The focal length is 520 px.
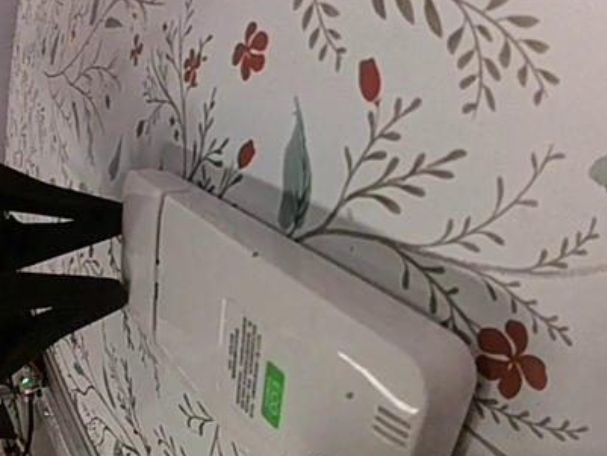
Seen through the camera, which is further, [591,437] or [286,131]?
[286,131]

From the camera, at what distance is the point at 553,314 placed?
0.251ft

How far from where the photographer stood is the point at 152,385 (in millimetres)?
215

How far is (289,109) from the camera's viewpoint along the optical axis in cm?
12.7

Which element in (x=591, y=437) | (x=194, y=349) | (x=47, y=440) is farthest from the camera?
(x=47, y=440)

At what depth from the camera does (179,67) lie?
0.17 m

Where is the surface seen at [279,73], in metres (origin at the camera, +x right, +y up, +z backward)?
(-0.006, 0.040, -0.130)

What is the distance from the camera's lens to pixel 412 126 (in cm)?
9.8

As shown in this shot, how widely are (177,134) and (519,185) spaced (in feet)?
0.42

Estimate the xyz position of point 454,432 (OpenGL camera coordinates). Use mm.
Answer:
(27, -36, -84)

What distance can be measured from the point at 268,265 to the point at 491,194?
4.7 cm

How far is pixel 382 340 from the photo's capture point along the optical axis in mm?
84

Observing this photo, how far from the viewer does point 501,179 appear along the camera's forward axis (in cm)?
8.3

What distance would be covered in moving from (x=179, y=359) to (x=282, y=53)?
0.300ft

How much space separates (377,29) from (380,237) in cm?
4.4

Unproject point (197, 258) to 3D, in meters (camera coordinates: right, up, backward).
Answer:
(-0.028, -0.008, -0.133)

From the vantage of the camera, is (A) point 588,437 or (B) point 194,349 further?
(B) point 194,349

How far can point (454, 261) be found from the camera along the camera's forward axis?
3.61 inches

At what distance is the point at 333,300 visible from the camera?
9.4 centimetres

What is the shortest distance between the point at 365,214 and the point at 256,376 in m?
0.04

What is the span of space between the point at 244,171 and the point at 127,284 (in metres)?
0.07

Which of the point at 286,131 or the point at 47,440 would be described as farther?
the point at 47,440

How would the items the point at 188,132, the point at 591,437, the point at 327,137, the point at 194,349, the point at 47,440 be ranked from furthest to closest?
the point at 47,440 → the point at 188,132 → the point at 194,349 → the point at 327,137 → the point at 591,437
